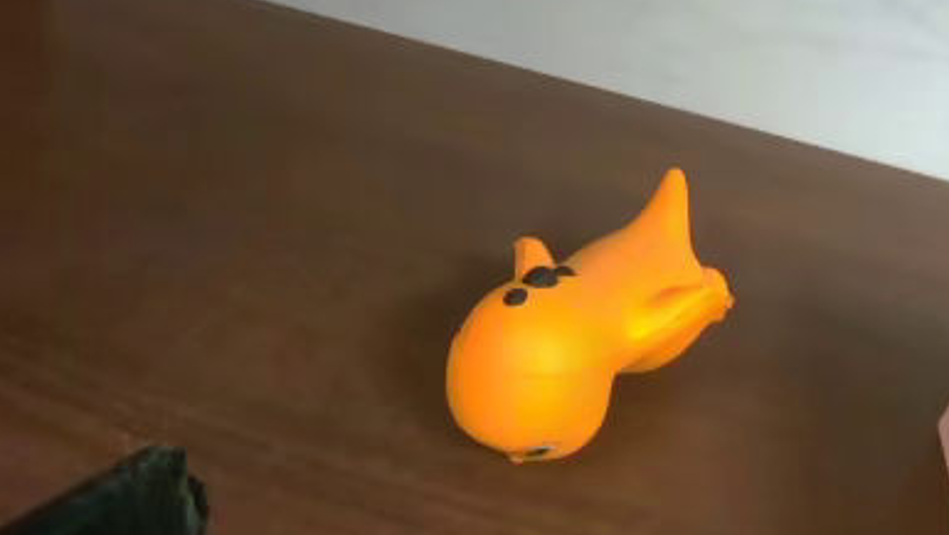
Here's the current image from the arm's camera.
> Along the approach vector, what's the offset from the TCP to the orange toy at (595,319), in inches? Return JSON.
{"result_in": 7.0}
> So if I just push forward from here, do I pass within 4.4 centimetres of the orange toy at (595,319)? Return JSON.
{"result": false}
